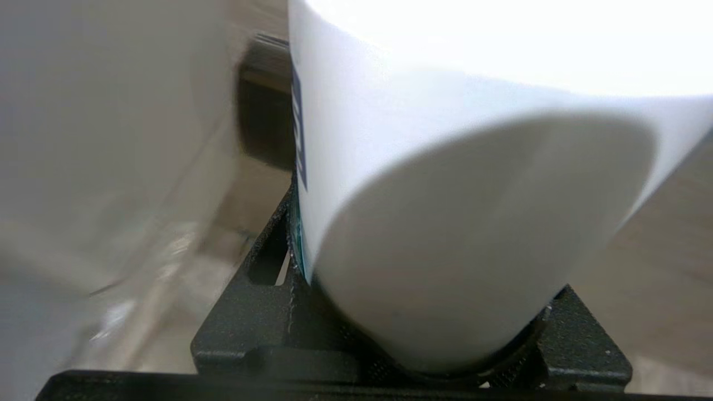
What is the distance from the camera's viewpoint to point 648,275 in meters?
0.431

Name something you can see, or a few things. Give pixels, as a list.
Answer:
- smooth white bottle (445,223)
